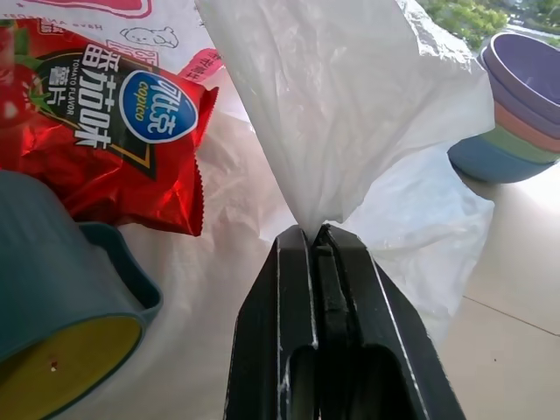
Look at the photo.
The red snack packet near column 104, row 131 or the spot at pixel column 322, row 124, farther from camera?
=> The red snack packet near column 104, row 131.
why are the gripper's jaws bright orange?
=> they aren't orange, the gripper's jaws are black.
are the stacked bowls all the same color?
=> no, they come in different colors, including purple, pink, green and blue.
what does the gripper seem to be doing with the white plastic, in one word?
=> lifting
